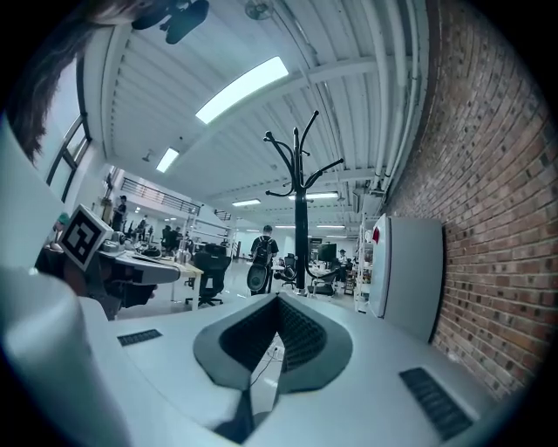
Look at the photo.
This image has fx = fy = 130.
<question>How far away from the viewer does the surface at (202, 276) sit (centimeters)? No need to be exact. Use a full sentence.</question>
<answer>The camera is separated from the surface at (202, 276) by 167 cm.</answer>
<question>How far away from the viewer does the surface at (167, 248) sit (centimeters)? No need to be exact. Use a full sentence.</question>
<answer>Looking through the camera, the surface at (167, 248) is about 413 cm away.</answer>
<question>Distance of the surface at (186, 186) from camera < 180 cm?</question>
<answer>No.</answer>
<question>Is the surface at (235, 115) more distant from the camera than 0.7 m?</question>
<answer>Yes.</answer>
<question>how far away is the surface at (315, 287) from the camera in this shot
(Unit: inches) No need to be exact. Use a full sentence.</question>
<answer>The surface at (315, 287) has a depth from the camera of 94 in.</answer>
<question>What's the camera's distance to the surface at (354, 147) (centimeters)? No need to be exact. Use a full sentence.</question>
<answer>In this image, the depth of the surface at (354, 147) is roughly 191 cm.</answer>
